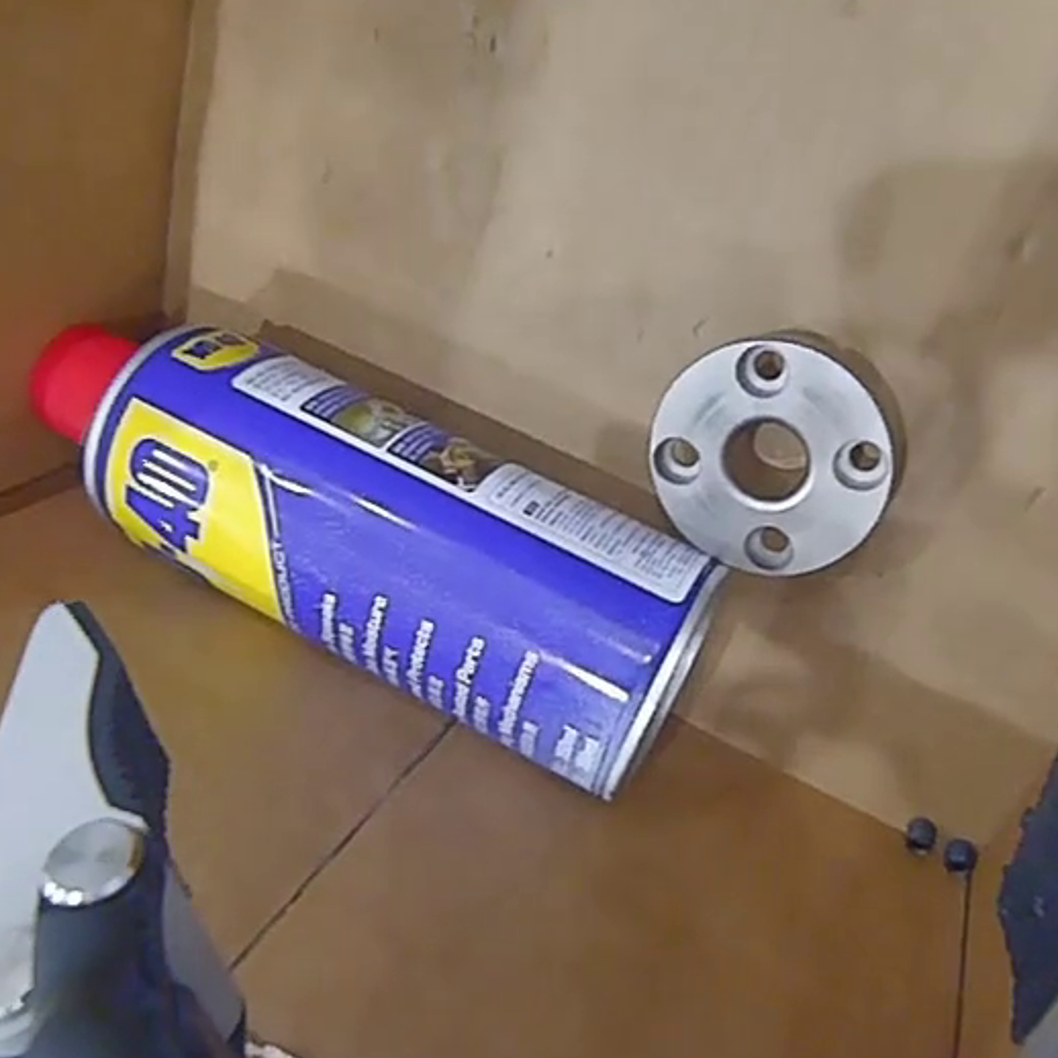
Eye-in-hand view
Should the camera pan left to bring the round metal flange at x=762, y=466 to the centre of the shot?

no

Someone sharing the camera's viewpoint is told to glance toward the round metal flange. With 12 o'clock straight ahead, should they glance nearer 9 o'clock or 3 o'clock?

3 o'clock

